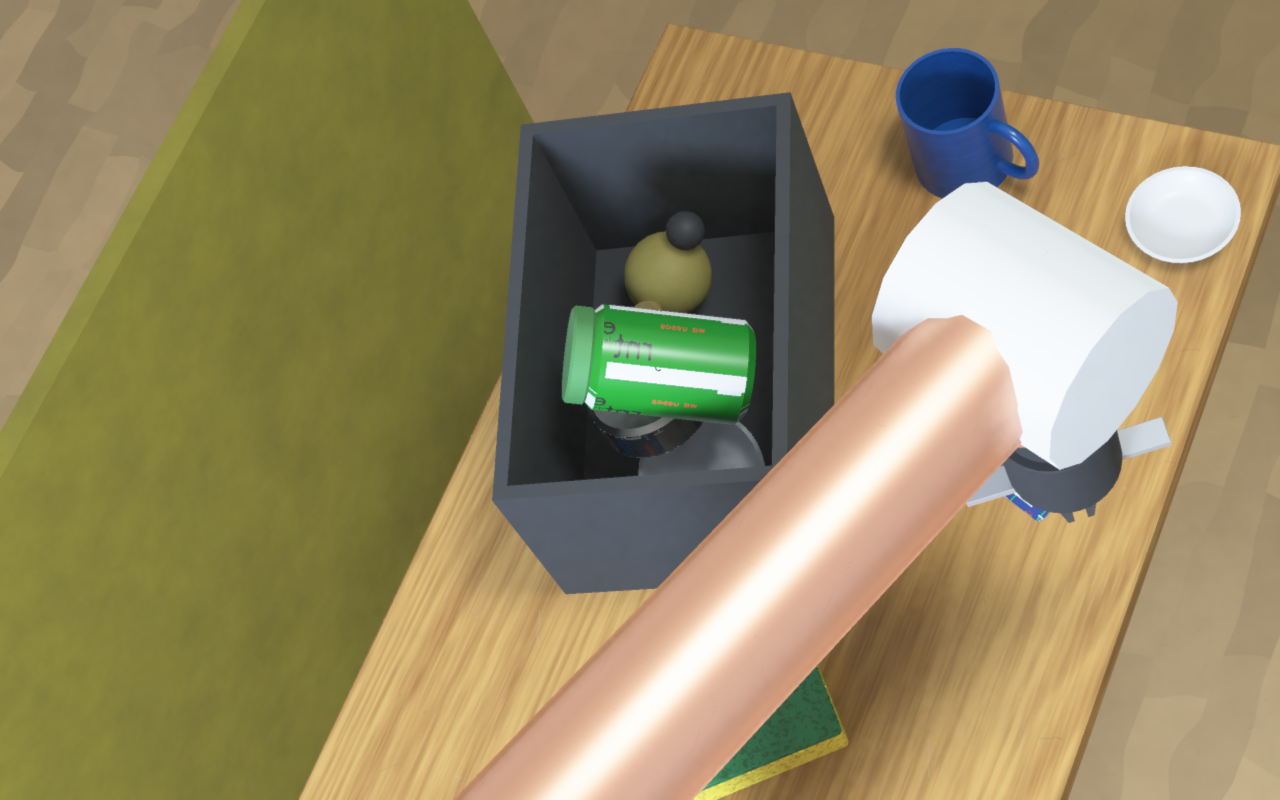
Verify: the point at x=437, y=475 has smaller depth from the camera than the bowl at pixel x=1183, y=214. True or false?

False

Verify: the point at x=496, y=246 has smaller depth from the camera than the ball at pixel x=667, y=275. True or false?

False

Verify: the jar at pixel x=659, y=363 has smaller depth from the camera than the point at x=122, y=195. True or false?

True

Verify: the point at x=1254, y=44 has smaller depth from the camera than the point at x=716, y=237. True or false?

False

Verify: the point at x=1187, y=529 has smaller depth from the camera than the point at x=545, y=417. True or false?

False

